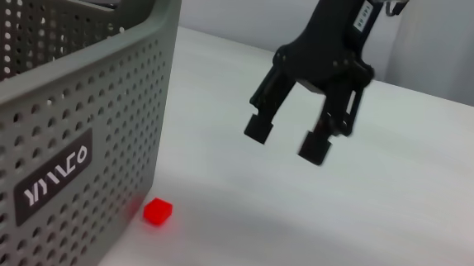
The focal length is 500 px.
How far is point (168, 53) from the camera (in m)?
0.346
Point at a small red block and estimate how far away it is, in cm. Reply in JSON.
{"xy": [157, 211], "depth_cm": 37.5}
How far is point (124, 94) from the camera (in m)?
0.281
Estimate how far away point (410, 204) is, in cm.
47.1
